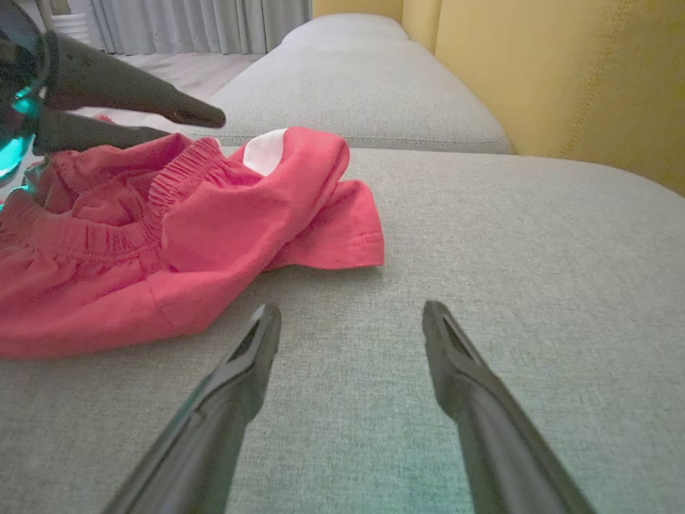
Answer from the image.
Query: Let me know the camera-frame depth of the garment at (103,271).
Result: Approx. 6.3 inches.
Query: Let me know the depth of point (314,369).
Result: Approx. 6.1 inches.
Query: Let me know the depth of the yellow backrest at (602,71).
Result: Approx. 17.9 inches.
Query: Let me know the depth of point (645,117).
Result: Approx. 18.2 inches.
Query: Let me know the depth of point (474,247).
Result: Approx. 9.0 inches.
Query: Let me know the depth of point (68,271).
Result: Approx. 5.9 inches.
